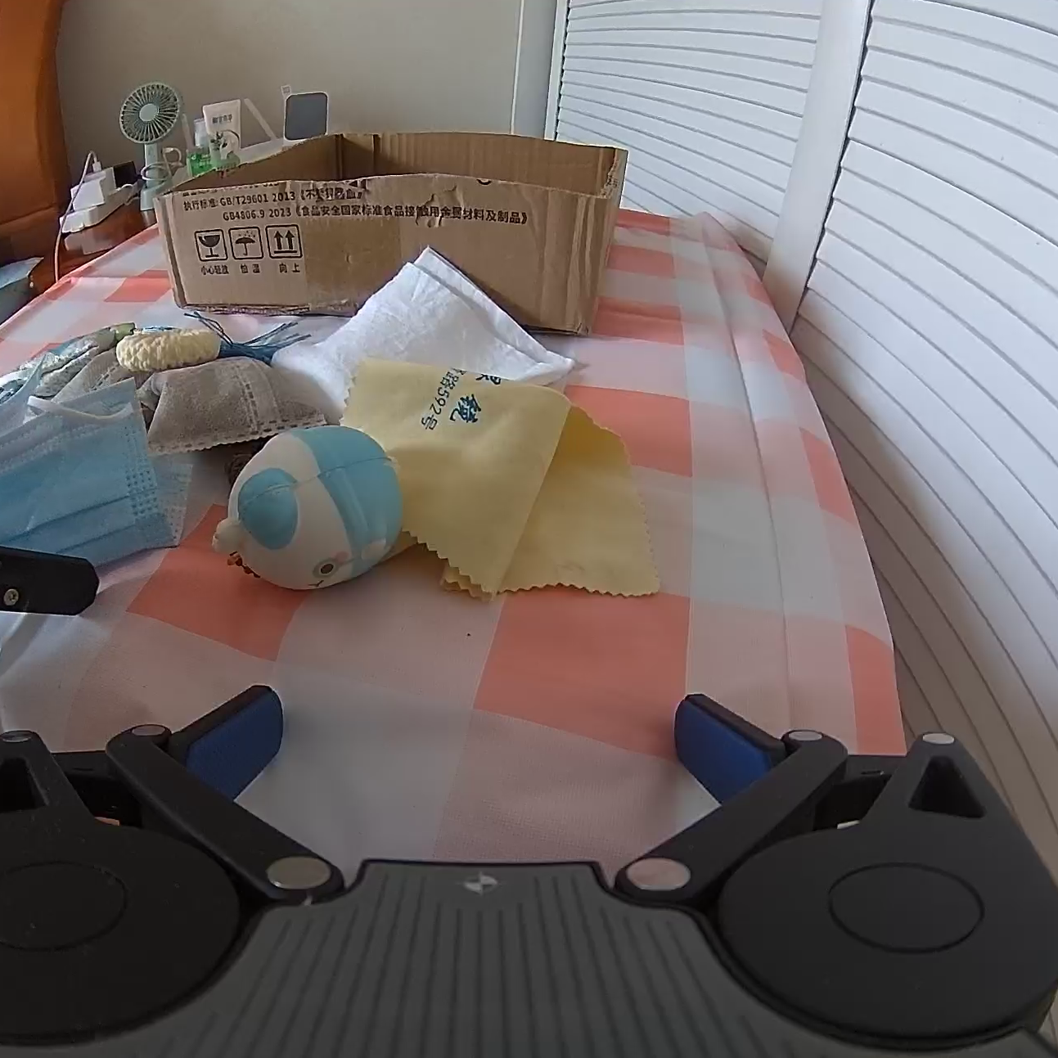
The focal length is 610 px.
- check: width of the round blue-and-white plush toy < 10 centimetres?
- Yes
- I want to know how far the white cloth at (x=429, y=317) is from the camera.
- 26.4 centimetres
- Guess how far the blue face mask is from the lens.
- 17.0 centimetres
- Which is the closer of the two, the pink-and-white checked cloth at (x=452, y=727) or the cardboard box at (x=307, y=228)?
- The pink-and-white checked cloth
